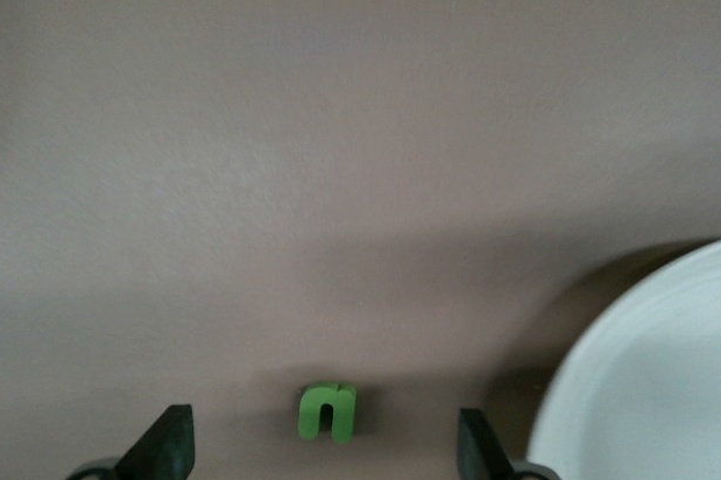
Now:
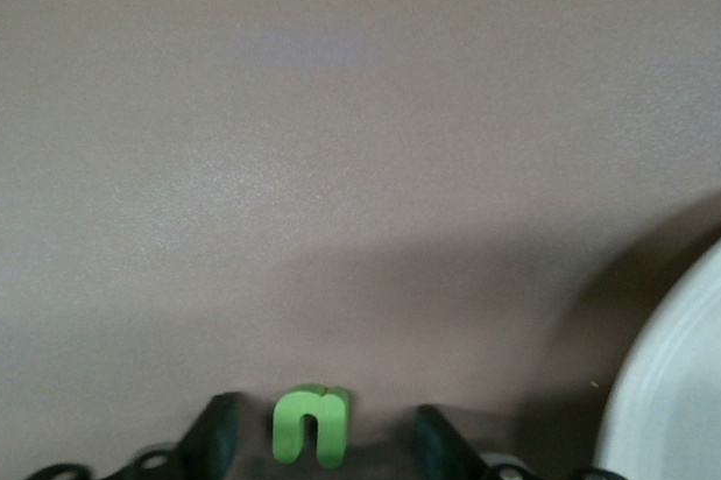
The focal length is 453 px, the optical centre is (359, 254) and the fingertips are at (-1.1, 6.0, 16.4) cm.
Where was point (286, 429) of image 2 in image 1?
[308, 415]
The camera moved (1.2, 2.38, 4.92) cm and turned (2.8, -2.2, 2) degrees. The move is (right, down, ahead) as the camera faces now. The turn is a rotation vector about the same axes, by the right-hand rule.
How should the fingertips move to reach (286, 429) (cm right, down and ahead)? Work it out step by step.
In image 1: (308, 415)
Lens distortion: small
Corrected for the turn = (308, 415) rotated by (-2.8, 2.2, -2) degrees = (331, 441)
Parallax in x = 331 - 286 = 45 px
Pixels from centre = 331 - 359 = -28 px
Depth = (focal length × move right - pixels from centre × move ahead) / parallax = (453 × 1.2 - (-28) × 4.92) / 45 = (543.6 - (-137.76)) / 45 = 681.36 / 45 = 15.1 cm
Right of the camera = (x - centre x) × depth / focal length = (286 - 359) × 15.1 / 453 = -2.4 cm
Down from the camera = (y - centre y) × depth / focal length = (429 - 254) × 15.1 / 453 = 5.8 cm
From the fingertips = (right, down, depth) - fingertips = (-2.4, 5.8, 15.1) - (-1.1, 6.0, 16.4) = (-1.3, -0.2, -1.3) cm
Between the fingers? yes
